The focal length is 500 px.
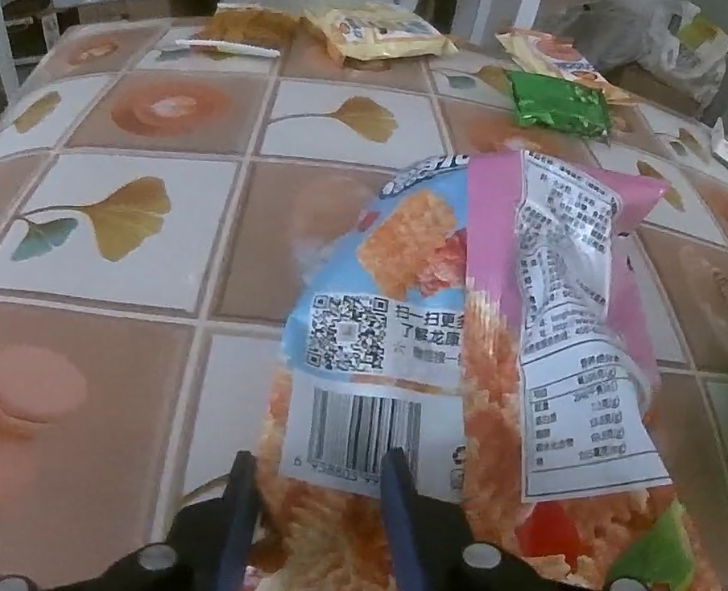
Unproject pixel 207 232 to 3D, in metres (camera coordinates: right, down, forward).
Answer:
(-0.059, -0.025, 0.182)

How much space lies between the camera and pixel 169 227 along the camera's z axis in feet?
0.593

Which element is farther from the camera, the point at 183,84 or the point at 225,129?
the point at 183,84

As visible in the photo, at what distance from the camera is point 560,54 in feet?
1.156

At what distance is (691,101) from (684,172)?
1304mm

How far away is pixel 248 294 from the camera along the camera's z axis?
165mm

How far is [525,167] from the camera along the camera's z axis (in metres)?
0.153

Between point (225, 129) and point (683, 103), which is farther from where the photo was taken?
point (683, 103)

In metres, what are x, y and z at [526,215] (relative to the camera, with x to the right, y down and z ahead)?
(0.049, -0.025, 0.145)

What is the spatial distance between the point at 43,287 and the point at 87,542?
9.5 cm

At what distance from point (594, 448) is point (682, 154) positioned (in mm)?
353

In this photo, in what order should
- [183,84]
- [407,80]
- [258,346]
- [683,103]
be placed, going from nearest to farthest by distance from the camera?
[258,346], [183,84], [407,80], [683,103]

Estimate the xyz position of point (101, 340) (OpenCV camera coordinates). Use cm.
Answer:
(-8.3, 1.3, 14.2)

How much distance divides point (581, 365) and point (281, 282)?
4.05 inches

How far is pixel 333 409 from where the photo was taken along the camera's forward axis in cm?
11.2

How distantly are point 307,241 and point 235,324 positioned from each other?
46mm

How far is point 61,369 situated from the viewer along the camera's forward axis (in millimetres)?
132

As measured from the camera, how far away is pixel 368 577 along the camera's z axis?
8.9cm

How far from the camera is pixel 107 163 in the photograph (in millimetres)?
203

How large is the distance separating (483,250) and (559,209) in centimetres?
4.0

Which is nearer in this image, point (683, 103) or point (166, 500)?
point (166, 500)

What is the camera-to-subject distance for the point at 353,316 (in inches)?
4.86

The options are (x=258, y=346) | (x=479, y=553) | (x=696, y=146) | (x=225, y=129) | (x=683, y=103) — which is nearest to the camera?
(x=479, y=553)
